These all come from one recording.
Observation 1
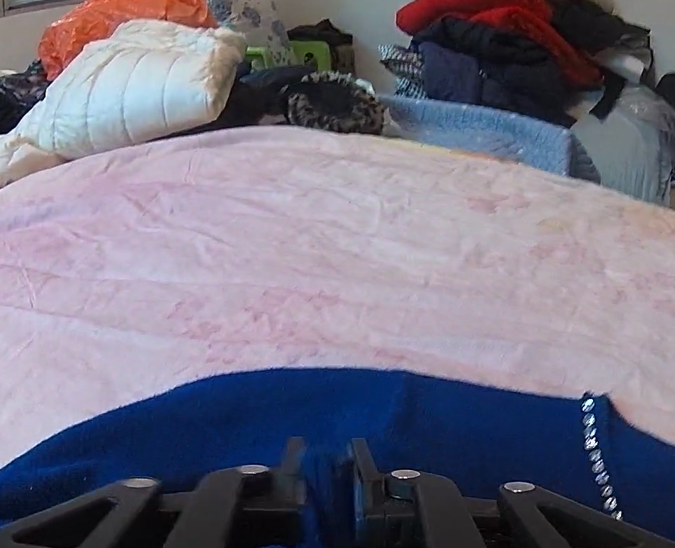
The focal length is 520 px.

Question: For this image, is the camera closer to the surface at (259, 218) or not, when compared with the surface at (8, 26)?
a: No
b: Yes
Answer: b

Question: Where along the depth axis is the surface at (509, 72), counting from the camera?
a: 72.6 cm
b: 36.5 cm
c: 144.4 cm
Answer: c

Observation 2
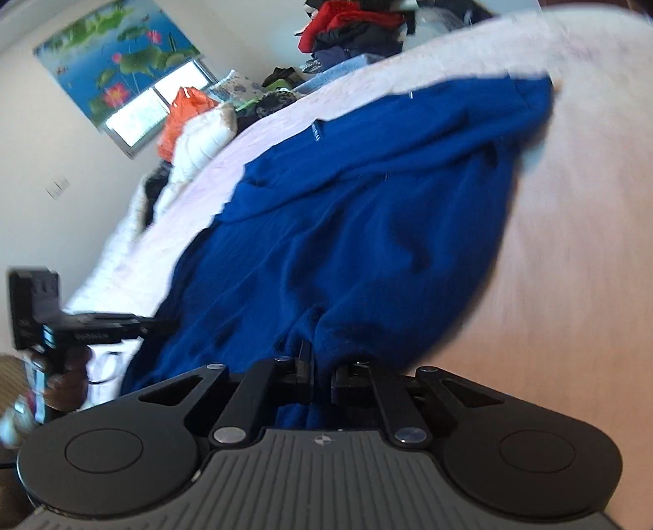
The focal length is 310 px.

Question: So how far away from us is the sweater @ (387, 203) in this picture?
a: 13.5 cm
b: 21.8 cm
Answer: b

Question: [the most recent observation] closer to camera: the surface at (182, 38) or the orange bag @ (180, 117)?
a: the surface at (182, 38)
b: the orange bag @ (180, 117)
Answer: b

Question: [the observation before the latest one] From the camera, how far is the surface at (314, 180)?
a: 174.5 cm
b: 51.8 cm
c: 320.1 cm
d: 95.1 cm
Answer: b

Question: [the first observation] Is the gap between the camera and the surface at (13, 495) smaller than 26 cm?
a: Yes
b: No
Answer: a

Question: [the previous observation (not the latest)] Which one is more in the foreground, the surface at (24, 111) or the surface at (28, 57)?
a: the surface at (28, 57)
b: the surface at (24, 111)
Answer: b

